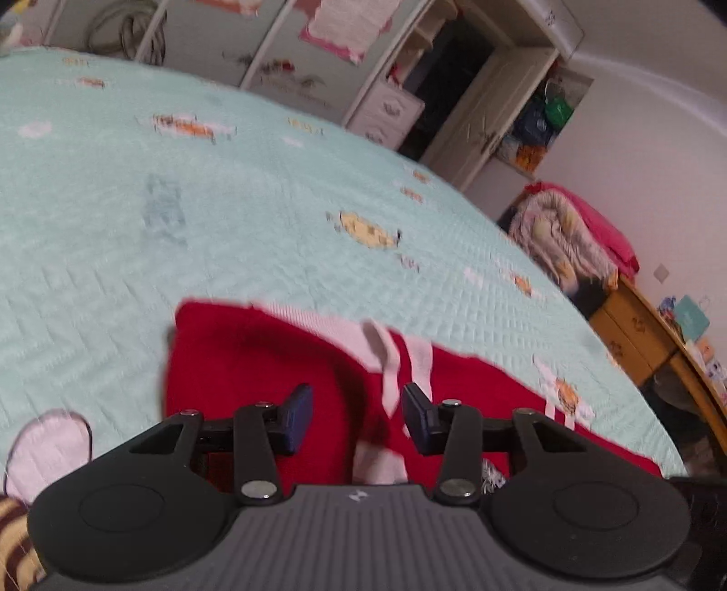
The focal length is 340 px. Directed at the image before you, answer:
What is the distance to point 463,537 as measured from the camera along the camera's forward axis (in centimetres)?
5.1

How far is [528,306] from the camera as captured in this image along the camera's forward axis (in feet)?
2.025

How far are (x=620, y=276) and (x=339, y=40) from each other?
6.429 ft

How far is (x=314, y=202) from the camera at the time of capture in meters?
0.435

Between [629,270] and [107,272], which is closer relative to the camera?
[107,272]

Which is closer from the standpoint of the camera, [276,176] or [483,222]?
[276,176]

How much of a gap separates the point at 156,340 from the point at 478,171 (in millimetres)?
2691

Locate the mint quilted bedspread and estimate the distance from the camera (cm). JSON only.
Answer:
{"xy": [181, 205], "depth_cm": 27.6}

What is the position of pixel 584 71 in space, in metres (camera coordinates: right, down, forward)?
(1.872, -1.961, 1.755)

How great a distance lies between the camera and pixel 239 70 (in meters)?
1.472

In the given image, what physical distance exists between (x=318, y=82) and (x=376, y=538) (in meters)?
2.149

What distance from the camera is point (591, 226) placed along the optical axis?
1.334 meters

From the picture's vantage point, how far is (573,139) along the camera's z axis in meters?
1.918

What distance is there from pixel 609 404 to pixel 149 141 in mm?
856

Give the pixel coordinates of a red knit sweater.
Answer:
(254, 363)

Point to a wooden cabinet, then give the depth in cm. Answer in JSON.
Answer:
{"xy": [645, 336], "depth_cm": 109.3}

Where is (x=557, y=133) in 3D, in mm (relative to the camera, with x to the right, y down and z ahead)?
(1582, -1392, 2045)

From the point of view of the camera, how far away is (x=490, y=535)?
5.0 cm

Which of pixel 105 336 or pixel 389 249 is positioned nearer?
pixel 105 336

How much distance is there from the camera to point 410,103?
1.948 metres
